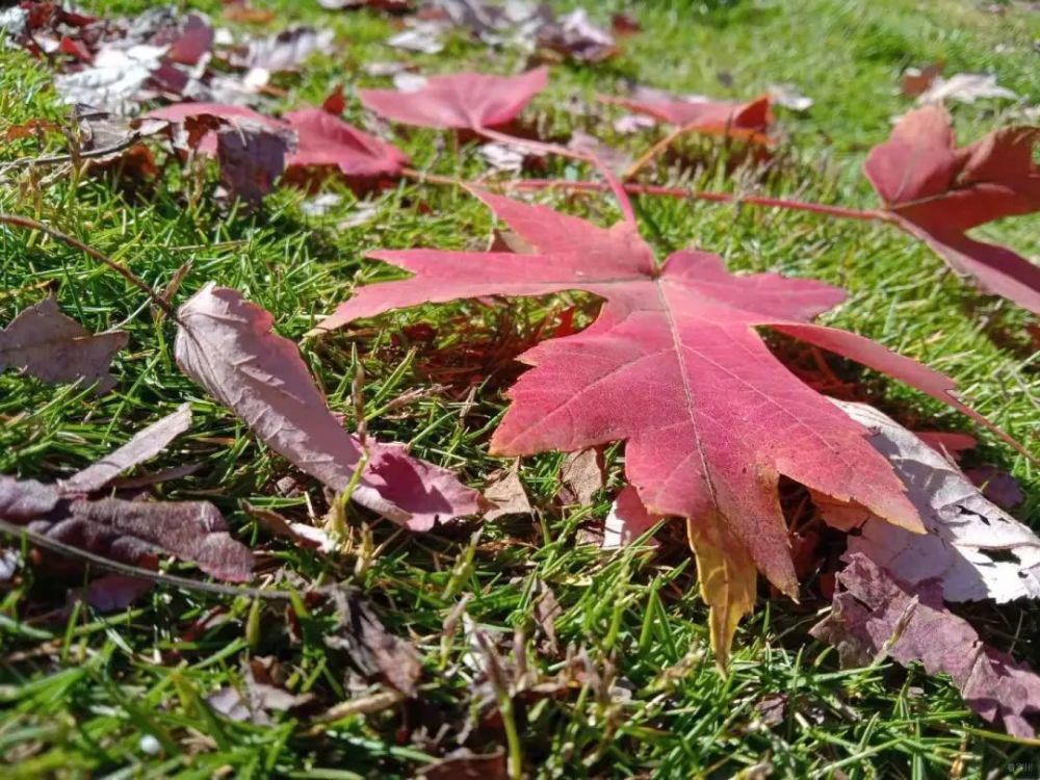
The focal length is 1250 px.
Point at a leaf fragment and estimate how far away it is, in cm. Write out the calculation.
Pixel: (304, 412)
Edge pixels: (179, 312), (447, 520)
Apparent span = √((447 - 179)² + (520 - 312)²) = 339 px
Real span ≈ 4.6 cm
Depth = focal length × real span / apparent span = 1250 × 4.6 / 339 = 17.0 cm
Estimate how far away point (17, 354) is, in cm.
16.9
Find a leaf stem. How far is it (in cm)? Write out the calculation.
Pixel: (668, 193)
Edge pixels: (401, 173), (888, 214)
Apparent span = √((888 - 401)² + (214 - 173)²) = 489 px
Real span ≈ 10.4 cm
Depth = focal length × real span / apparent span = 1250 × 10.4 / 489 = 26.6 cm
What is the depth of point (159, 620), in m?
0.15
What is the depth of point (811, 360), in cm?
22.4
